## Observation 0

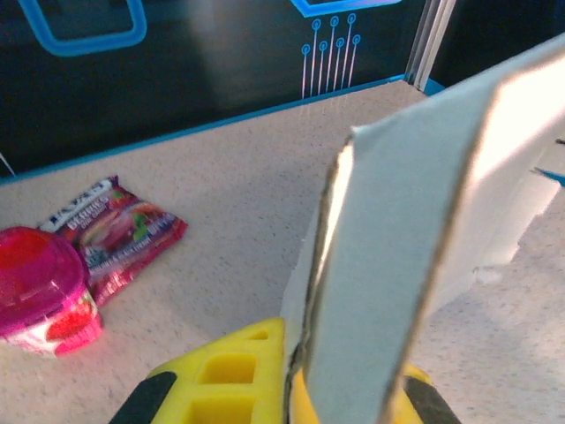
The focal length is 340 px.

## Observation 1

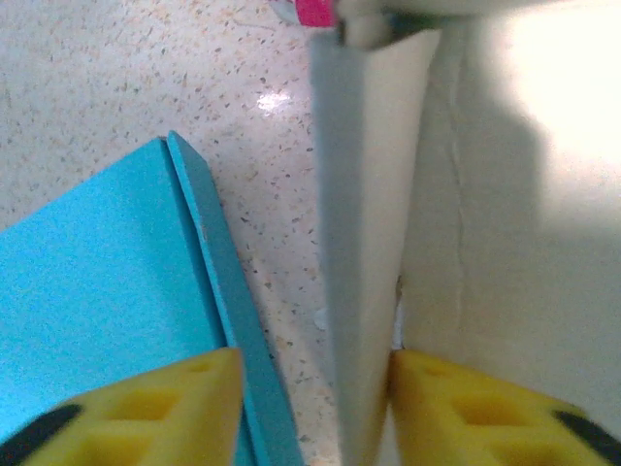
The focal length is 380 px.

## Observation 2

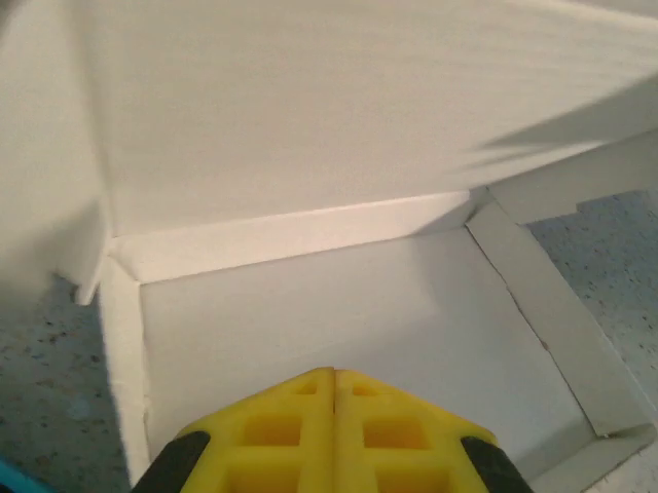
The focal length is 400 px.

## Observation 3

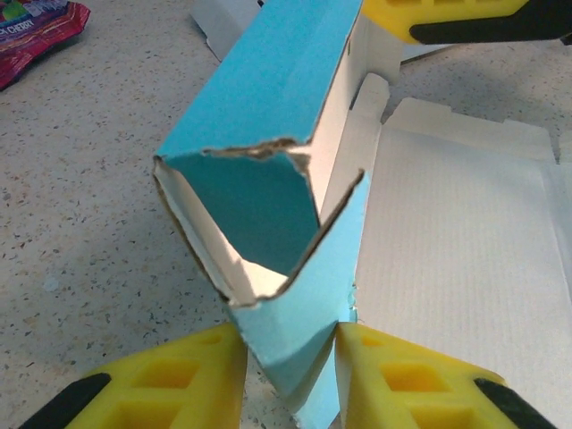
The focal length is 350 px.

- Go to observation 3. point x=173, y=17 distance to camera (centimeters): 34
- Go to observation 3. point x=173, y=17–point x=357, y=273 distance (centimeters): 31
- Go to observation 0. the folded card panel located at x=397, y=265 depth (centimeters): 5
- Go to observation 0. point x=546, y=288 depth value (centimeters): 39
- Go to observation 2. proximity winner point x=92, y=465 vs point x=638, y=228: point x=92, y=465
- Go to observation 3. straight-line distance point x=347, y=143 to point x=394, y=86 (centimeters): 9
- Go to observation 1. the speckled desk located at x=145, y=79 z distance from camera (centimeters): 20
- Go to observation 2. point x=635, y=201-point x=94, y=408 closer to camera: point x=94, y=408
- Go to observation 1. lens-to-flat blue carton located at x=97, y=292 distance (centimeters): 13
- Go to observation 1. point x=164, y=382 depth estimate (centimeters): 7
